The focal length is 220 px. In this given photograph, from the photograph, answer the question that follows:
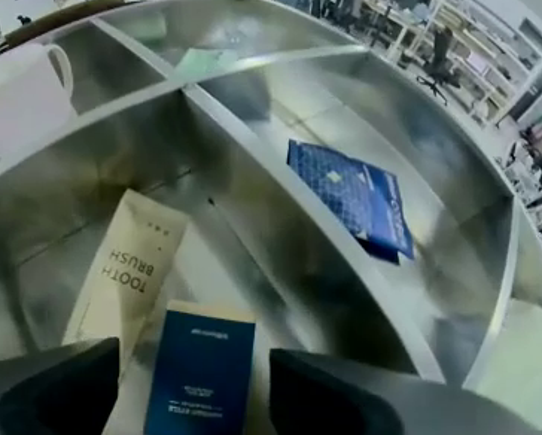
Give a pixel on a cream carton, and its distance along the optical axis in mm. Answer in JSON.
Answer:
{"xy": [130, 276], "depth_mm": 106}

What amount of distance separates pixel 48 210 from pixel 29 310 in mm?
76

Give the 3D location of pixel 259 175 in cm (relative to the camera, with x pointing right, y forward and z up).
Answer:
(-0.5, 10.1, 1.9)

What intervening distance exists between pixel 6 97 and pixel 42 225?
98 millimetres

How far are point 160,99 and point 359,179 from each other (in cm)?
17.1

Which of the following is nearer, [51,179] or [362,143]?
[51,179]

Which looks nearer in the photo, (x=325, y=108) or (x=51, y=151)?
(x=51, y=151)

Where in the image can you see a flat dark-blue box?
(200, 373)

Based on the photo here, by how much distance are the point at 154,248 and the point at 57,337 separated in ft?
0.30

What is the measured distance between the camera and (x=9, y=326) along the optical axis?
0.238ft

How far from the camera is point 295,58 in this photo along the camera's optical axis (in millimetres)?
161

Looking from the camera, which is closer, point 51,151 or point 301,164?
point 51,151

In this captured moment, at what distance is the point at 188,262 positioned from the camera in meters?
0.14

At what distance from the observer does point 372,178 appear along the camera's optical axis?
0.22m

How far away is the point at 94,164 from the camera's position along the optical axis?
0.10 m

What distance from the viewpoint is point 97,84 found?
199mm

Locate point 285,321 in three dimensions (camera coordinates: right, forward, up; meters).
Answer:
(0.012, 0.140, -0.066)

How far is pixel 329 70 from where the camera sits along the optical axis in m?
0.21

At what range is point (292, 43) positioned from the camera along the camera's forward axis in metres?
0.27
